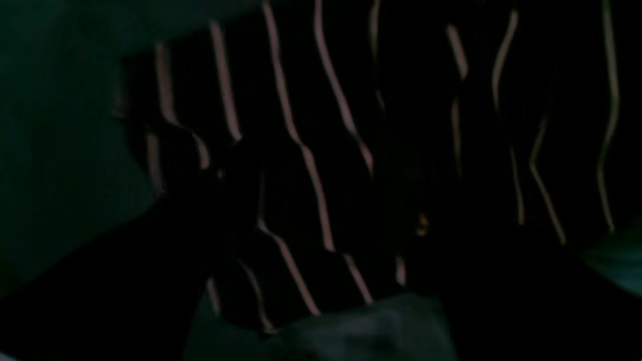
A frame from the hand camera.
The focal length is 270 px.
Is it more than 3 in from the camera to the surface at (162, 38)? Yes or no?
yes
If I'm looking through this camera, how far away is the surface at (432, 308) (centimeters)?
Maybe 18.0 cm.
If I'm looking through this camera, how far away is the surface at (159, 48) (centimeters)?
Estimated at 15.9 cm.
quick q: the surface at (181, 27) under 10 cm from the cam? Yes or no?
no
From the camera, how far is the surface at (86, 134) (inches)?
7.0 in, roughly.
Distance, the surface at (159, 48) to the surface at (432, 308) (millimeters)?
Around 235 mm, point to point.
